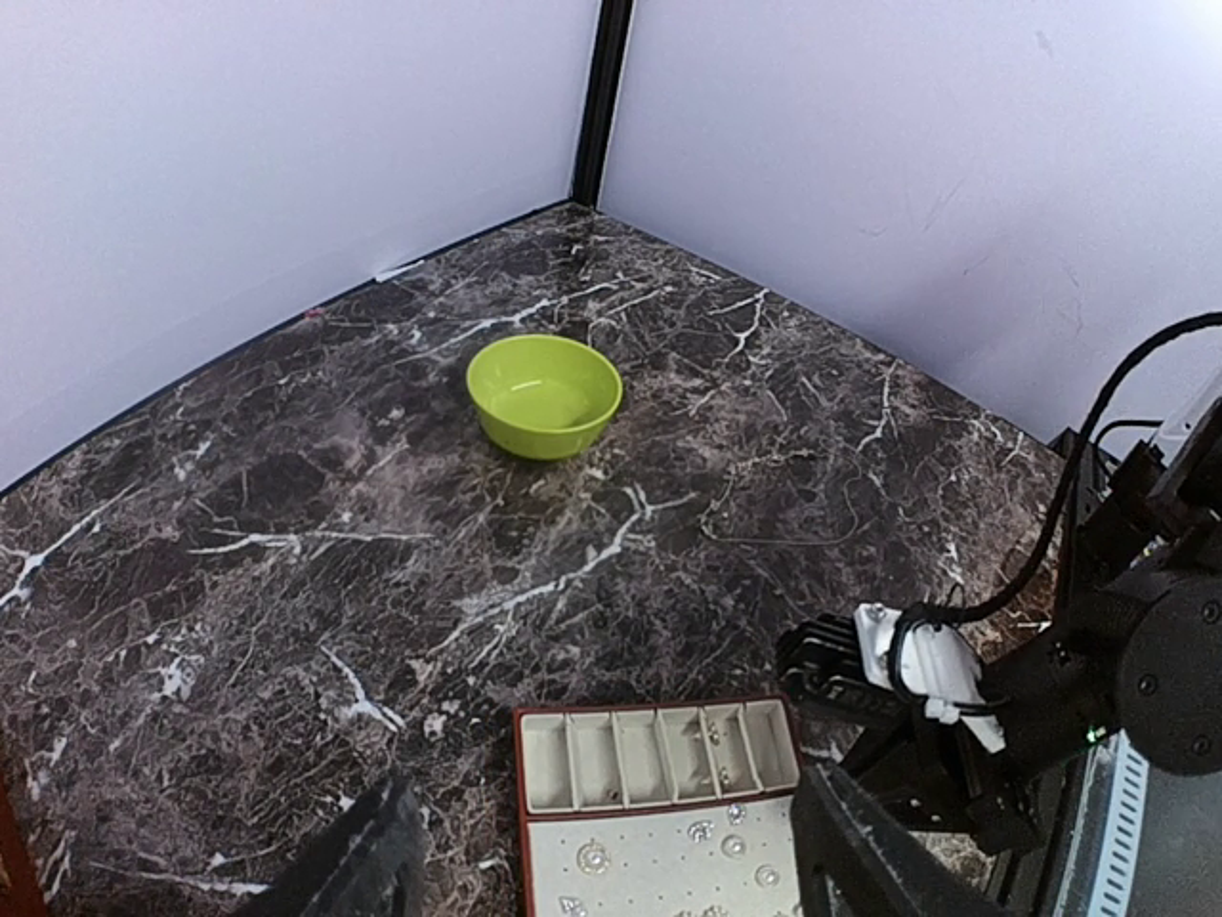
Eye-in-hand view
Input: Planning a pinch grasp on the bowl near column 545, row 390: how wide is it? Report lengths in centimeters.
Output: Just about 11.0cm.
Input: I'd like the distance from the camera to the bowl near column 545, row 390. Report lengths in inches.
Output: I'd say 20.5in.
